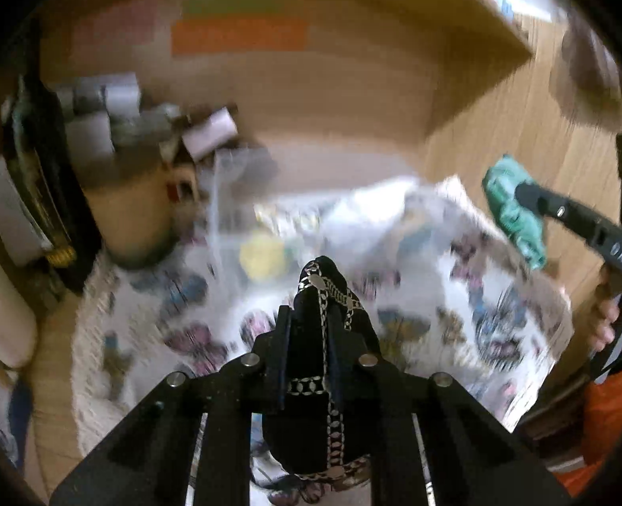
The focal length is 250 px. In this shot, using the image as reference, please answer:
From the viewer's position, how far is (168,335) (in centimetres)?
17.0

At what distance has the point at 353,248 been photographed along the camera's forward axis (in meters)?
0.207

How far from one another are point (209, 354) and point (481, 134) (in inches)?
21.36

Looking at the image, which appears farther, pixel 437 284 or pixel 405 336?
pixel 437 284

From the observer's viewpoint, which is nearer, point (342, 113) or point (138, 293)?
point (138, 293)

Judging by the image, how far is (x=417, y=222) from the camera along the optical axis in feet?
0.684

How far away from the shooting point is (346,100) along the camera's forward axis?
378mm

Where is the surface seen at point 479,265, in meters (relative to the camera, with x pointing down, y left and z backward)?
(0.018, -0.239, -0.286)

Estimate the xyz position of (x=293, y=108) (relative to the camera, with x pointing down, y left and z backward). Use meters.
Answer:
(-0.244, 0.029, -0.361)

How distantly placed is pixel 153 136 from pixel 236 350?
0.240 m

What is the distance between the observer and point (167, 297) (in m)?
0.193

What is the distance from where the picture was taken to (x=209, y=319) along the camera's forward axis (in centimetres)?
19.2

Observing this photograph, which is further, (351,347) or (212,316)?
(212,316)

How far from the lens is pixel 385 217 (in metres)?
0.218

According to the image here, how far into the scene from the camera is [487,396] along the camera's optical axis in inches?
6.05

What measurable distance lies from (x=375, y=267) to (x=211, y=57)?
368 millimetres

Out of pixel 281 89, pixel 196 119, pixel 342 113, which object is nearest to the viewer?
pixel 196 119

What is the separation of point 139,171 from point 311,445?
0.224m

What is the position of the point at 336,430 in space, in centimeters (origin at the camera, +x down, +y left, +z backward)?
(6.3, -0.9, -7.1)

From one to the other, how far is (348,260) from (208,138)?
237 mm

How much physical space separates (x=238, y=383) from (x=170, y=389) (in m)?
0.025

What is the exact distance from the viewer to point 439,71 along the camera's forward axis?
0.370 m

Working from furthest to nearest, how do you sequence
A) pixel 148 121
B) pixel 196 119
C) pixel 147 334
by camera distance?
1. pixel 196 119
2. pixel 148 121
3. pixel 147 334
